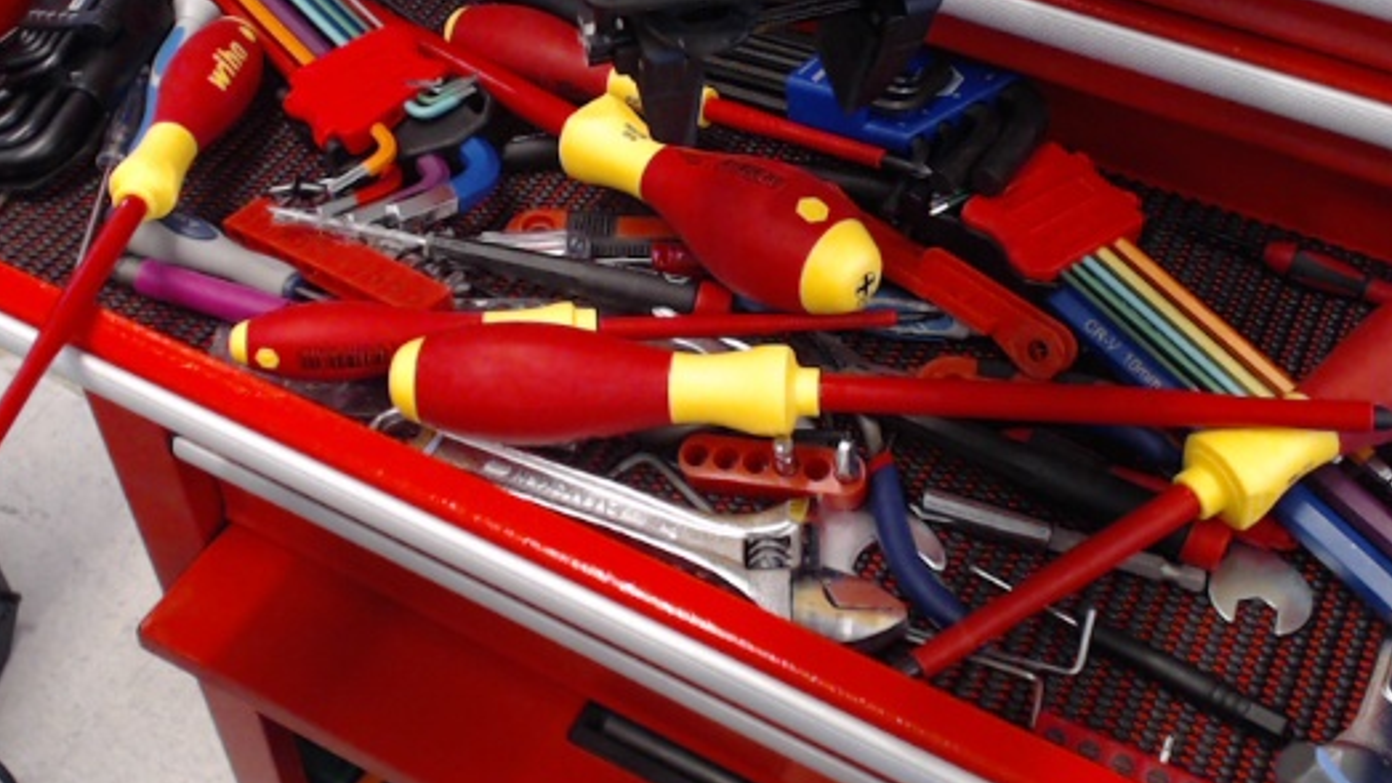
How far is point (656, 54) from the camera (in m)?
0.386
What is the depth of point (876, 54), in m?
0.420
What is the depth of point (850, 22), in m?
0.433
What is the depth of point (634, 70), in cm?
39.7
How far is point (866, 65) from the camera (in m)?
0.429
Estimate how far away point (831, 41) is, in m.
0.450
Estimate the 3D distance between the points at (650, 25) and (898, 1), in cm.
6.4
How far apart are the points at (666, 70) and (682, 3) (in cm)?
2.0
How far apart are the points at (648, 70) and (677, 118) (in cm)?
2.9
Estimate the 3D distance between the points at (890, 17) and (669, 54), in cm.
5.9
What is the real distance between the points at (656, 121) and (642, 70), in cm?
2.5
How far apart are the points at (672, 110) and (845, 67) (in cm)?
6.1
